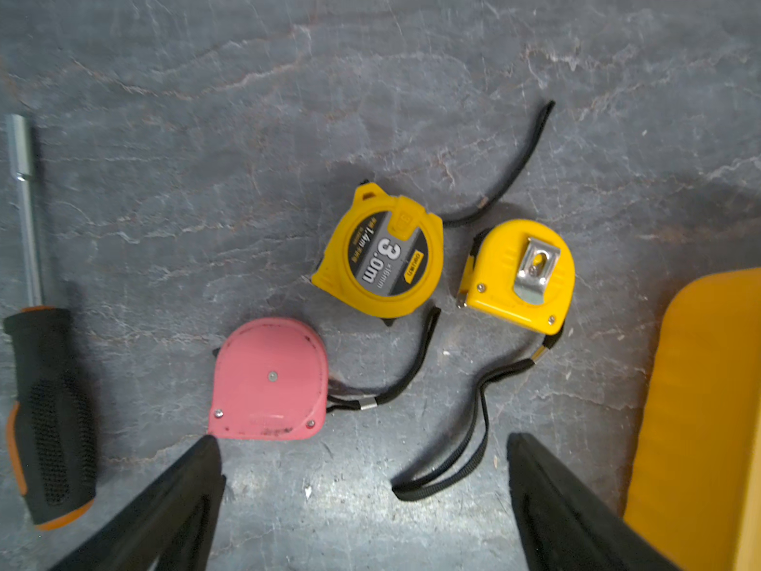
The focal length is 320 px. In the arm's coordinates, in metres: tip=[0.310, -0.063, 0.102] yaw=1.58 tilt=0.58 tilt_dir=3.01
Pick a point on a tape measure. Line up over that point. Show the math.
Tape measure: at (380, 268)
Going straight down, the gripper lands at: (347, 384)
Error right in the picture ≈ 0.016 m
Error up in the picture ≈ 0.059 m
Picture right, in the arm's axes = (cos(yaw), sin(yaw)) = (cos(1.58), sin(1.58)) = (-0.009, 1.000)
Picture up, in the arm's axes = (-sin(yaw), cos(yaw)) = (-1.000, -0.009)
Move = error right · picture right + error up · picture up = 0.016 · (-0.009, 1.000) + 0.059 · (-1.000, -0.009) = (-0.059, 0.015) m
Goal = tip + move = (0.310, -0.063) + (-0.059, 0.015) = (0.251, -0.048) m
Length of the move = √((-0.059)² + 0.015²) = 0.061 m
Lined up already (within 0.02 m)? 0.061 ≥ 0.02, so no
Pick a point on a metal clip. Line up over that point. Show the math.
Metal clip: at (541, 256)
Going straight down, the gripper lands at: (347, 384)
Error right in the picture ≈ 0.104 m
Error up in the picture ≈ 0.066 m
Picture right, in the arm's axes = (cos(yaw), sin(yaw)) = (cos(1.58), sin(1.58)) = (-0.009, 1.000)
Picture up, in the arm's axes = (-sin(yaw), cos(yaw)) = (-1.000, -0.009)
Move = error right · picture right + error up · picture up = 0.104 · (-0.009, 1.000) + 0.066 · (-1.000, -0.009) = (-0.067, 0.103) m
Goal = tip + move = (0.310, -0.063) + (-0.067, 0.103) = (0.243, 0.040) m
Length of the move = √((-0.067)² + 0.103²) = 0.123 m
Lined up already (within 0.02 m)? 0.123 ≥ 0.02, so no
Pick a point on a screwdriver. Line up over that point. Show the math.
Screwdriver: at (49, 427)
Going straight down, the gripper lands at: (347, 384)
Error right in the picture ≈ -0.137 m
Error up in the picture ≈ -0.010 m
Picture right, in the arm's axes = (cos(yaw), sin(yaw)) = (cos(1.58), sin(1.58)) = (-0.009, 1.000)
Picture up, in the arm's axes = (-sin(yaw), cos(yaw)) = (-1.000, -0.009)
Move = error right · picture right + error up · picture up = -0.137 · (-0.009, 1.000) + (-0.010) · (-1.000, -0.009) = (0.011, -0.137) m
Goal = tip + move = (0.310, -0.063) + (0.011, -0.137) = (0.321, -0.200) m
Length of the move = √(0.011² + (-0.137)²) = 0.137 m
Lined up already (within 0.02 m)? 0.137 ≥ 0.02, so no
